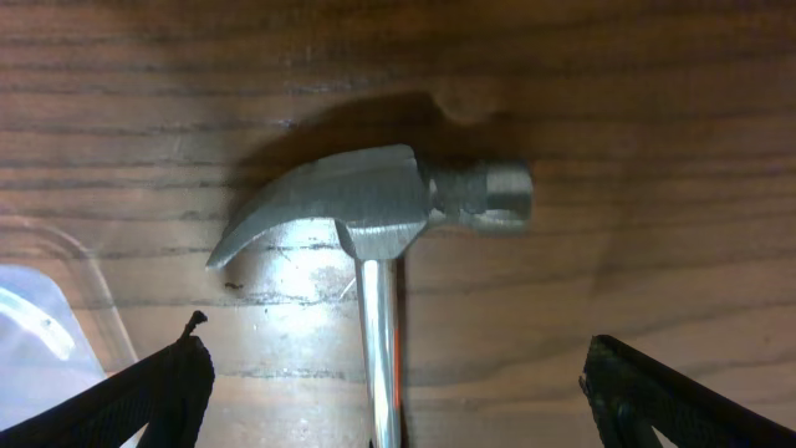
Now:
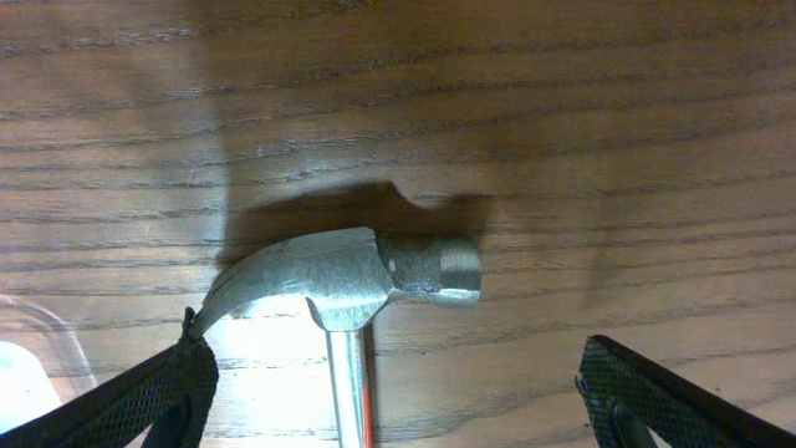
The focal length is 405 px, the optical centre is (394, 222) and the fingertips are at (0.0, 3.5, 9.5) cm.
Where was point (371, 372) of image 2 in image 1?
[403, 311]
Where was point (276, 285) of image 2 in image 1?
[305, 208]
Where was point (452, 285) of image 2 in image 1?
[498, 206]
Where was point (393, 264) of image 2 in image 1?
[434, 184]
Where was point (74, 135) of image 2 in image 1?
[95, 26]
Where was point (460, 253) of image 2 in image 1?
[509, 172]
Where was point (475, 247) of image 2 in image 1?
[525, 166]
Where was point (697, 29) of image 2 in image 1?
out of view
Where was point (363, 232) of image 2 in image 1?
[401, 150]
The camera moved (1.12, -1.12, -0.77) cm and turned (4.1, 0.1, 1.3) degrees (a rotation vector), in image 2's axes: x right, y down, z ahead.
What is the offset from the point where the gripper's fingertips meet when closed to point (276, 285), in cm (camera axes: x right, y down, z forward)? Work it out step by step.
Match in image 1: (305, 208)
Lens distortion: small
With the camera's turn undone = (305, 208) rotated by (-4.1, -0.1, -1.3) degrees = (304, 239)
Parallax in y = 239 - 285 = -46 px
Pixels from centre = 239 - 222 = 17 px
Depth = (focal length · move down - pixels from centre · move ahead) / parallax = (405 · (-1.12) - 17 · (-0.77)) / (-46) = (-453.6 - (-13.09)) / (-46) = -440.51 / (-46) = 9.6 cm
Right of the camera = (x - centre x) · depth / focal length = (276 - 394) · 9.6 / 405 = -2.8 cm
Down from the camera = (y - centre y) · depth / focal length = (285 - 222) · 9.6 / 405 = 1.5 cm
From the fingertips = (right, down, depth) - fingertips = (-2.8, 1.5, 9.6) - (0.0, 3.5, 9.5) = (-2.8, -2.0, 0.1) cm
Between the fingers? maybe
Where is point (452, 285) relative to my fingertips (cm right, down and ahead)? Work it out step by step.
Match in image 1: (498, 206)
Lens distortion: small
With the camera's turn undone = (498, 206) rotated by (-4.1, -0.1, -1.3) degrees = (497, 233)
Parallax in y = 233 - 285 = -52 px
Pixels from centre = 233 - 222 = 11 px
Depth = (focal length · move down - pixels from centre · move ahead) / parallax = (405 · (-1.12) - 11 · (-0.77)) / (-52) = (-453.6 - (-8.47)) / (-52) = -445.13 / (-52) = 8.6 cm
Right of the camera = (x - centre x) · depth / focal length = (452 - 394) · 8.6 / 405 = 1.2 cm
Down from the camera = (y - centre y) · depth / focal length = (285 - 222) · 8.6 / 405 = 1.3 cm
From the fingertips = (right, down, depth) - fingertips = (1.2, 1.3, 8.6) - (0.0, 3.5, 9.5) = (1.2, -2.2, -0.9) cm
Between the fingers? no
